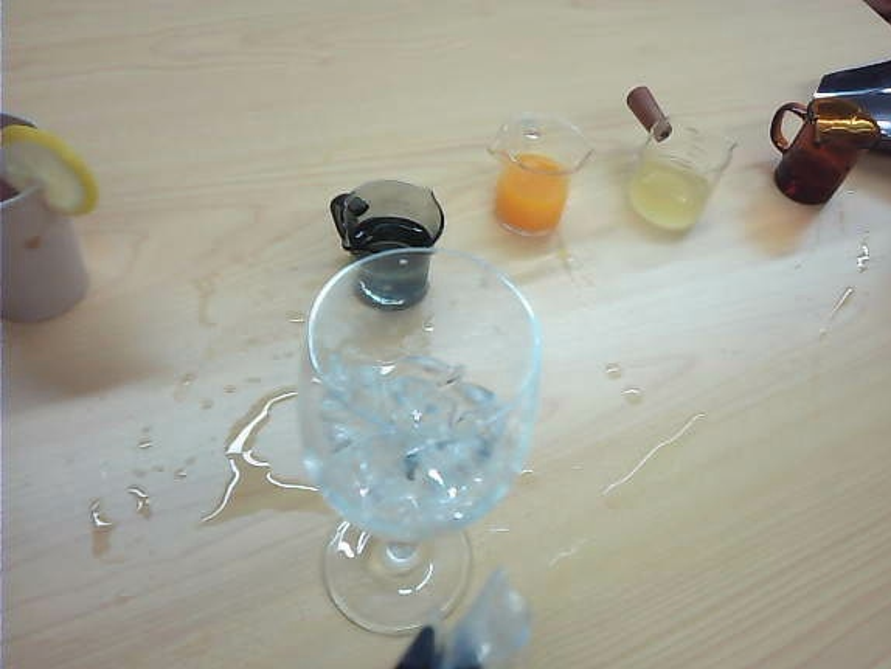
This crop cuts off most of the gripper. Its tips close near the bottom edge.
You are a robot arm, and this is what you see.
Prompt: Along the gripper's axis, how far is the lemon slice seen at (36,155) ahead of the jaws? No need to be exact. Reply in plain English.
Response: Something like 266 mm.

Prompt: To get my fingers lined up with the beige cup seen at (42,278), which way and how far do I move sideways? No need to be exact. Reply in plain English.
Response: About 243 mm to the left, I think.

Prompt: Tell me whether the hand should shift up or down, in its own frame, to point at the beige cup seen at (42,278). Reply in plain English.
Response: Go down.

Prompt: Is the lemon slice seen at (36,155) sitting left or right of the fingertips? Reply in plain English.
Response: left

